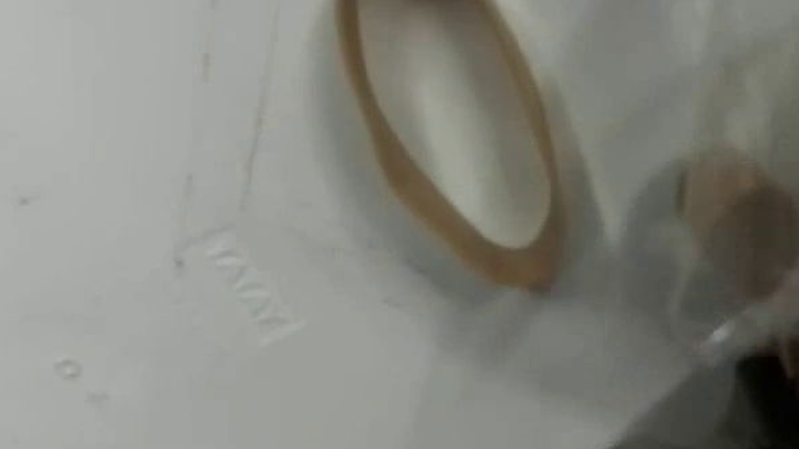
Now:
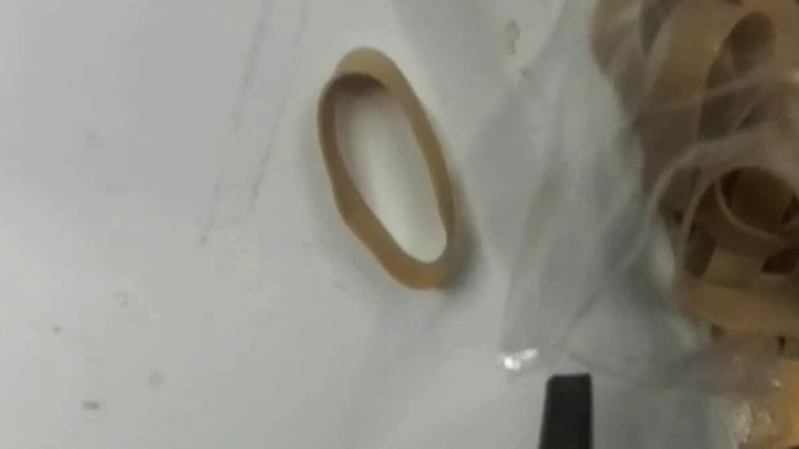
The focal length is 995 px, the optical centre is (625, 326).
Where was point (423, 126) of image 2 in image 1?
[499, 26]
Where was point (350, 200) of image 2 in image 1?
[397, 160]
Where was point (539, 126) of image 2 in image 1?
[676, 1]
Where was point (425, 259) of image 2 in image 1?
[513, 244]
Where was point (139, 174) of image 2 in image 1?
[66, 168]
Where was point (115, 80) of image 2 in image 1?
[8, 16]
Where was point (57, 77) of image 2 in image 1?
out of view
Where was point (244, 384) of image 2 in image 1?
out of view
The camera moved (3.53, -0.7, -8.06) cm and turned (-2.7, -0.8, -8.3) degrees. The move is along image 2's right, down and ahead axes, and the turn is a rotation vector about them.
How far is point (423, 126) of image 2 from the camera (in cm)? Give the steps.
In image 1: (499, 26)
Lens distortion: small
Without the rotation = (499, 26) rotated by (2.7, 0.8, 8.3) degrees = (560, -40)
Parallax in y = -40 - 126 = -166 px
Pixels from centre = -40 - 326 = -366 px
Depth = (focal length * move down - pixels from centre * move ahead) / parallax = (995 * (-0.7) - (-366) * (-8.06)) / (-166) = (-696.5 - 2949.96) / (-166) = -3646.46 / (-166) = 22.0 cm
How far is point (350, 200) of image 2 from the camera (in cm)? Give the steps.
In image 1: (397, 160)
Lens distortion: small
Without the rotation = (397, 160) rotated by (2.7, 0.8, 8.3) degrees = (439, 82)
Parallax in y = 82 - 200 = -118 px
Pixels from centre = 82 - 326 = -244 px
Depth = (focal length * move down - pixels from centre * move ahead) / parallax = (995 * (-0.7) - (-244) * (-8.06)) / (-118) = (-696.5 - 1966.64) / (-118) = -2663.14 / (-118) = 22.6 cm
